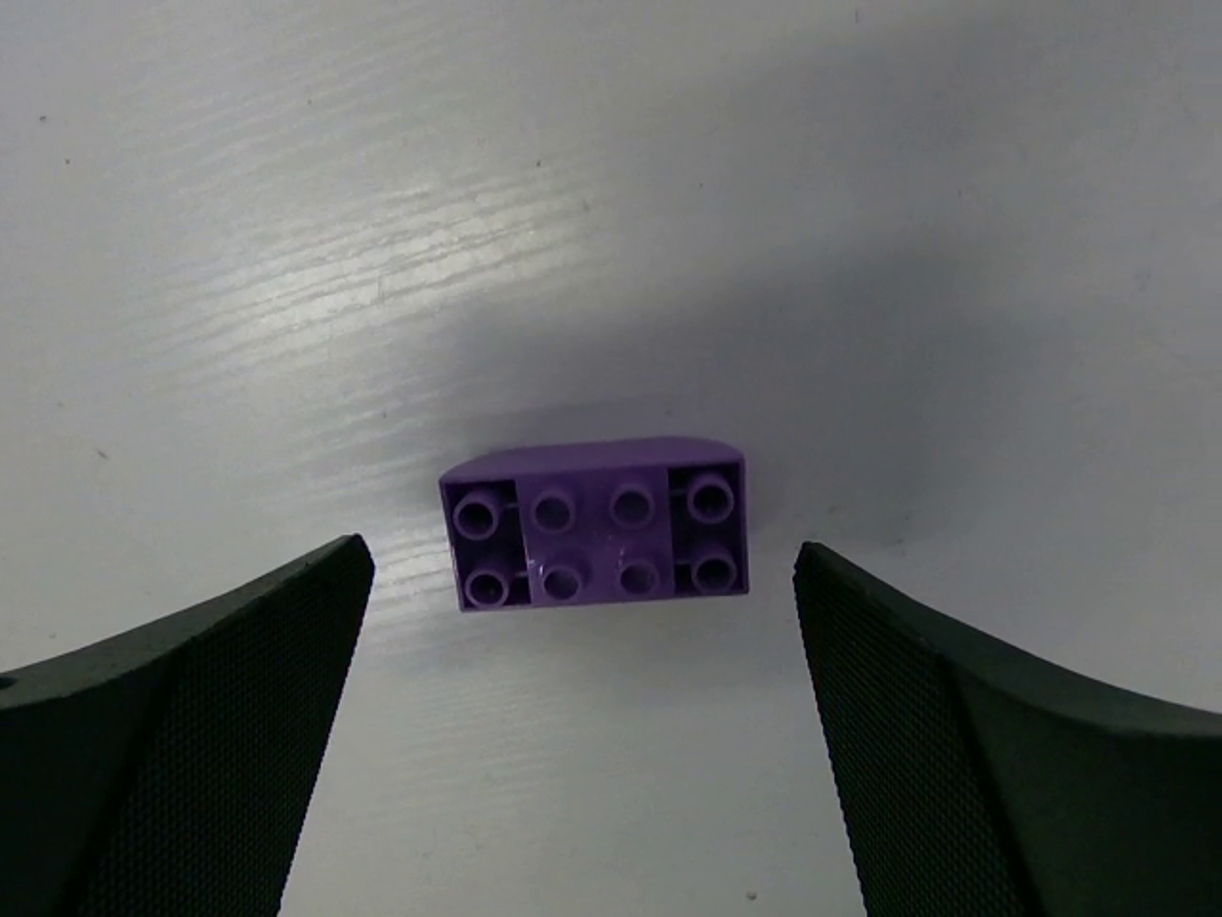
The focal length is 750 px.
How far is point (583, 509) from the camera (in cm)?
15.1
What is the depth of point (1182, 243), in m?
0.147
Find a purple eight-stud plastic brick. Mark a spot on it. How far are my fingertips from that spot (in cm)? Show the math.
Where the fingertips would meet: pixel (578, 552), depth ~ 14.9 cm
Purple eight-stud plastic brick: pixel (631, 520), depth ~ 14.8 cm
Forward = object depth - fingertip depth = 14.8 - 14.9 = -0.1 cm
Right of the fingertips ~ 1.0 cm
Down from the fingertips ~ -0.6 cm
Straight-line distance = sqrt(forward**2 + right**2 + down**2) = sqrt((-0.1)**2 + 1.0**2 + (-0.6)**2) = 1.2 cm
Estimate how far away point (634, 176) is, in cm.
14.8
